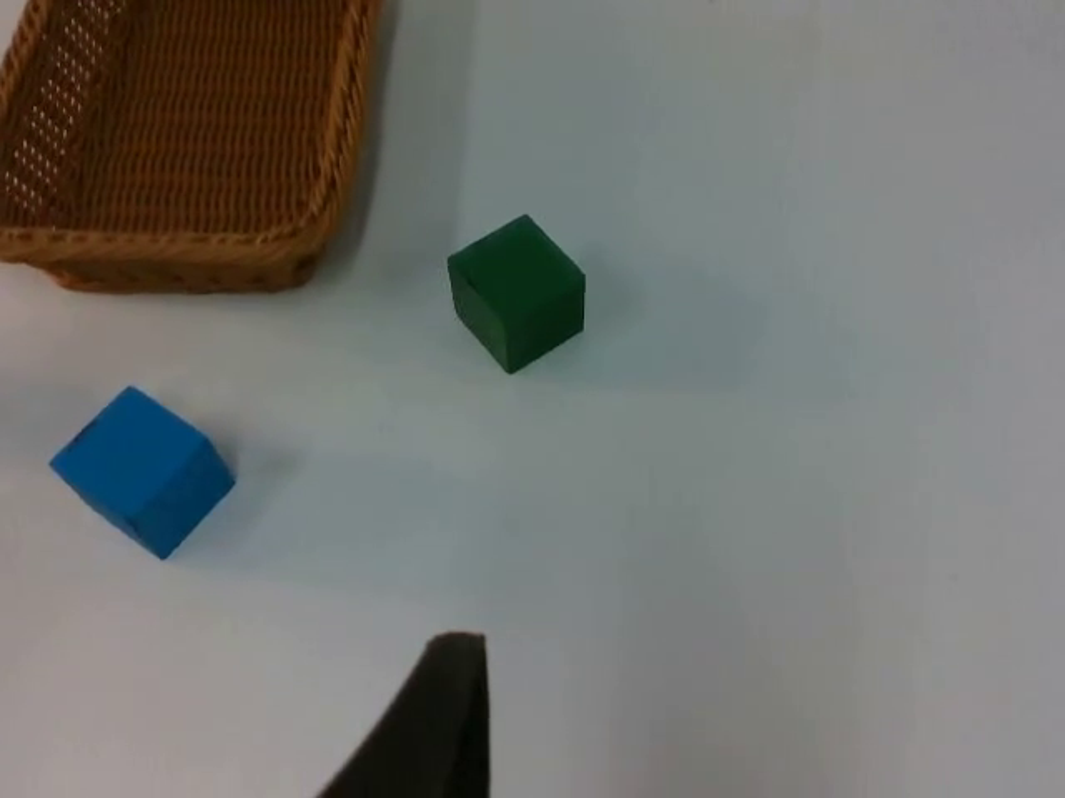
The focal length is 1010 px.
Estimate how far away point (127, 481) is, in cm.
43.8
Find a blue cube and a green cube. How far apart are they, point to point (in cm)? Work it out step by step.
Blue cube: pixel (142, 466), depth ≈ 44.1 cm
Green cube: pixel (516, 283), depth ≈ 48.5 cm
Difference in the image plane ≈ 18.3 cm
Depth difference = 48.5 - 44.1 = 4.4 cm
Distance = sqrt(difference in the image plane^2 + depth difference^2) = sqrt(18.3^2 + 4.4^2) = 18.8 cm
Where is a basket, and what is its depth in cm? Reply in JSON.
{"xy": [178, 133], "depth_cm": 58.7}
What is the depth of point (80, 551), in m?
0.475
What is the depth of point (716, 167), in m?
0.584
